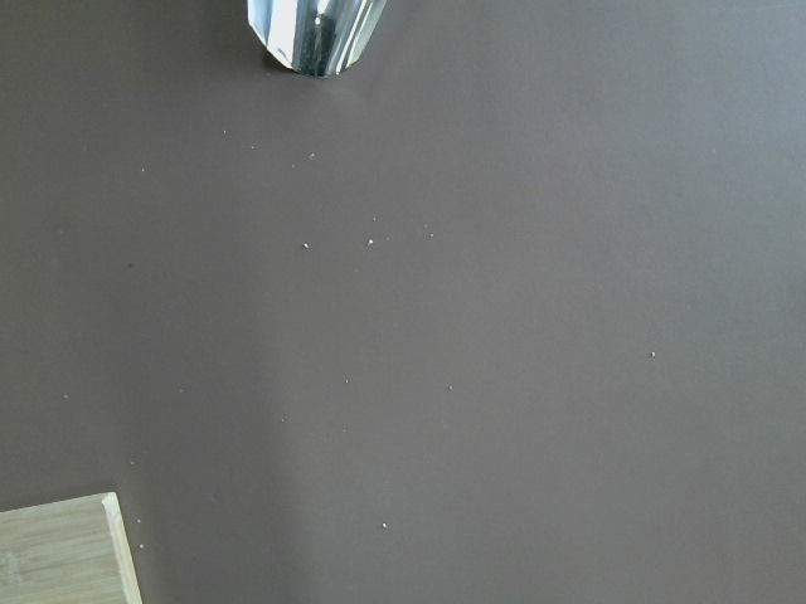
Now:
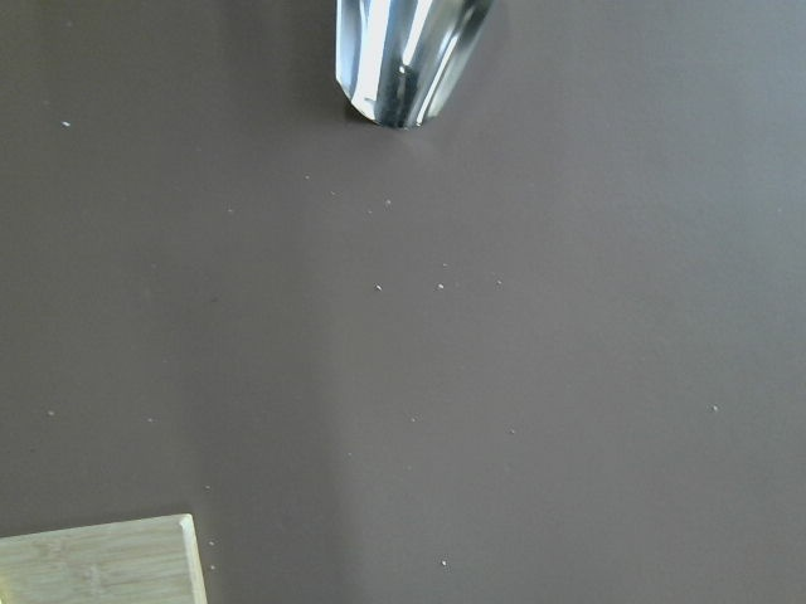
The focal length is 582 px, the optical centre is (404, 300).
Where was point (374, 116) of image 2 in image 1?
[293, 64]
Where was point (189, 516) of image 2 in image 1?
[113, 494]
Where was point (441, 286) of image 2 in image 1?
[371, 241]
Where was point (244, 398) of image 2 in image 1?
[167, 367]
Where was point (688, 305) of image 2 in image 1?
[621, 252]
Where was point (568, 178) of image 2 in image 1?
[497, 125]
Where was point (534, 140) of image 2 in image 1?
[461, 87]
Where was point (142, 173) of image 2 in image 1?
[45, 130]
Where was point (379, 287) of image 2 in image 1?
[306, 245]
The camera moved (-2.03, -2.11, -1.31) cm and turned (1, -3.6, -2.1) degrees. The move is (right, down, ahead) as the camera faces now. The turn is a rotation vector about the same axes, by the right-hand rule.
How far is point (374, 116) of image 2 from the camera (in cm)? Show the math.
Same point in image 1: (293, 64)
Lens distortion: small
Corrected for the turn = (293, 64) rotated by (-1, 3.6, 2.1) degrees = (339, 75)
Shift in y = 75 - 116 = -41 px
Pixels from centre = 75 - 300 = -225 px
Depth = (focal length * move down - pixels from centre * move ahead) / shift = (582 * (-2.11) - (-225) * (-1.31)) / (-41) = (-1228.02 - 294.75) / (-41) = -1522.77 / (-41) = 37.1 cm
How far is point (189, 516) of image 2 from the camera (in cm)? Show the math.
Same point in image 1: (113, 494)
Lens distortion: small
Corrected for the turn = (113, 494) rotated by (-1, 3.6, 2.1) degrees = (149, 490)
Shift in x = 149 - 189 = -40 px
Pixels from centre = 149 - 404 = -255 px
Depth = (focal length * move right - pixels from centre * move ahead) / shift = (582 * (-2.03) - (-255) * (-1.31)) / (-40) = (-1181.46 - 334.05) / (-40) = -1515.51 / (-40) = 37.9 cm
